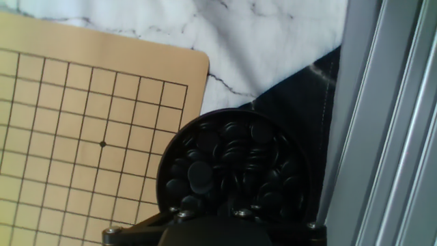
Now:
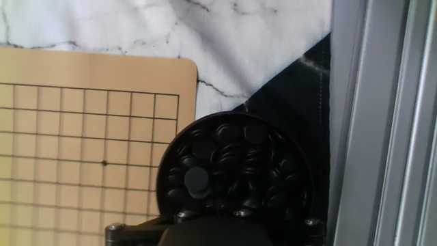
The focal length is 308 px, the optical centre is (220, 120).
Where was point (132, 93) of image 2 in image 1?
[140, 78]
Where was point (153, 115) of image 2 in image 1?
[160, 103]
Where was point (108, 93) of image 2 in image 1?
[116, 74]
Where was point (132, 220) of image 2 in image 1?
[123, 205]
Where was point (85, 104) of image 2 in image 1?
[91, 82]
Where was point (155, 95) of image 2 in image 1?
[164, 82]
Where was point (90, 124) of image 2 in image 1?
[93, 102]
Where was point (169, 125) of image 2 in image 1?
[174, 114]
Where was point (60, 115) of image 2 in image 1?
[64, 90]
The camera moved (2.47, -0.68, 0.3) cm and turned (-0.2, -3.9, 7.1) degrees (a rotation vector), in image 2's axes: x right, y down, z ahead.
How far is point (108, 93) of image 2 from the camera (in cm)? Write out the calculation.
Match in image 1: (116, 74)
Lens distortion: small
With the camera's turn undone = (116, 74) rotated by (0.2, 3.9, -7.1) degrees = (134, 86)
Parallax in x = 134 - 108 = 26 px
Pixels from centre = 134 - 220 = -86 px
Depth = (focal length · move right - pixels from centre · move ahead) / parallax = (308 · 2.47 - (-86) · 0.3) / 26 = (760.76 - (-25.8)) / 26 = 786.56 / 26 = 30.3 cm
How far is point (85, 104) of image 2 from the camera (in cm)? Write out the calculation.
Match in image 1: (91, 82)
Lens distortion: small
With the camera's turn undone = (91, 82) rotated by (0.2, 3.9, -7.1) degrees = (111, 96)
Parallax in x = 111 - 85 = 26 px
Pixels from centre = 111 - 220 = -109 px
Depth = (focal length · move right - pixels from centre · move ahead) / parallax = (308 · 2.47 - (-109) · 0.3) / 26 = (760.76 - (-32.7)) / 26 = 793.46 / 26 = 30.5 cm
